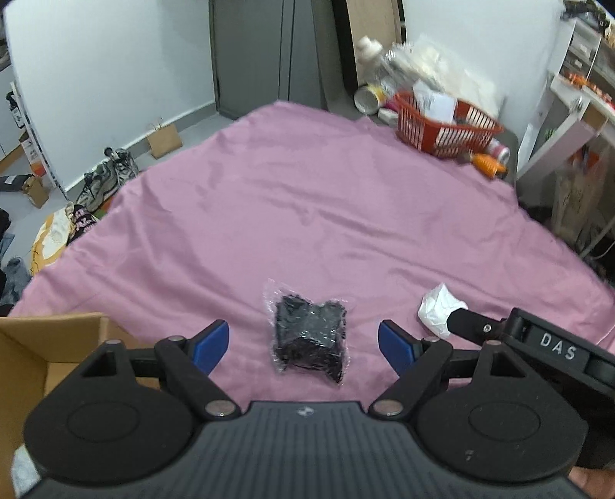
Q: the red basket further than 70 cm from cam
Reply YES or NO.
A: NO
Q: Could you figure out which of the pink bedsheet near (308, 215) and the spot at pixel (73, 349) is farther away?
A: pink bedsheet near (308, 215)
